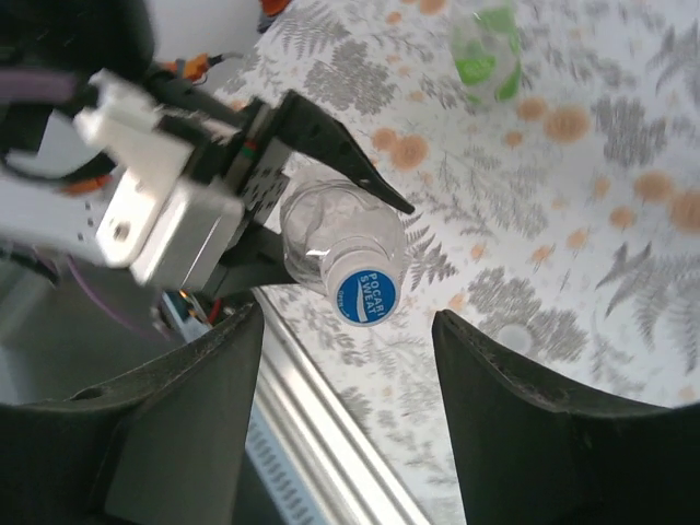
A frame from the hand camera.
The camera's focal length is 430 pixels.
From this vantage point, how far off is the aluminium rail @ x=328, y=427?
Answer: About 47.5 cm.
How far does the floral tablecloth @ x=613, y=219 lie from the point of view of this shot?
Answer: About 40.7 cm.
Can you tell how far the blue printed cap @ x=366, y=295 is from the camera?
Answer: About 17.5 cm.
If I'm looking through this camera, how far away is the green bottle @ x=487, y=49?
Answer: About 39.8 cm.
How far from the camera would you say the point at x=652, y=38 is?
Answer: About 43.5 cm.
